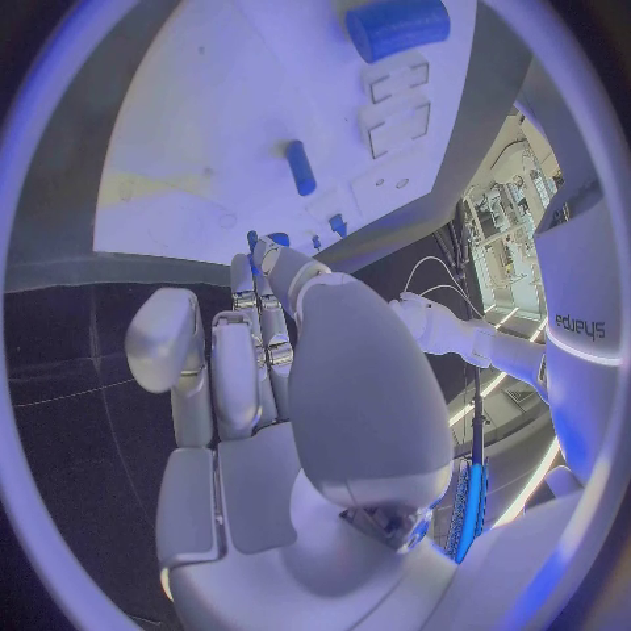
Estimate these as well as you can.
depth to the point at column 345, row 159 = 17.2 cm
the point at column 275, row 234 observed depth = 26.7 cm
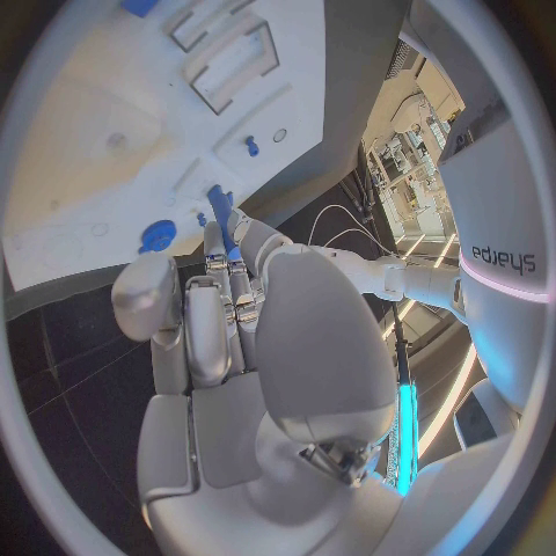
depth to the point at column 375, row 236 = 61.9 cm
the point at column 176, row 122 observed depth = 10.1 cm
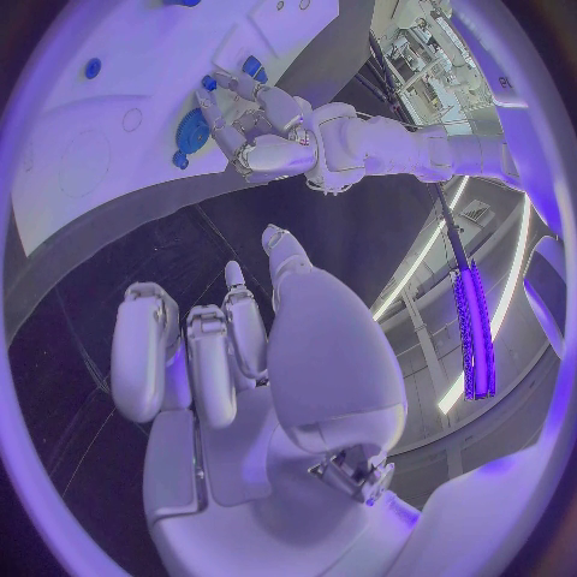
depth to the point at column 400, row 255 = 94.7 cm
the point at column 207, row 137 observed depth = 19.8 cm
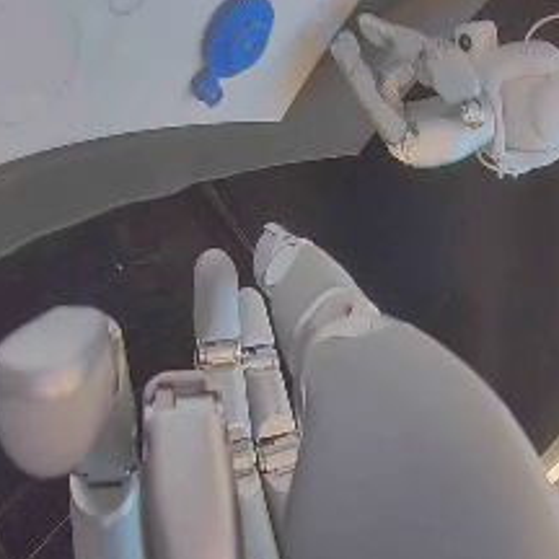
depth to the point at column 205, row 47 = 25.2 cm
the point at column 503, row 249 observed depth = 81.6 cm
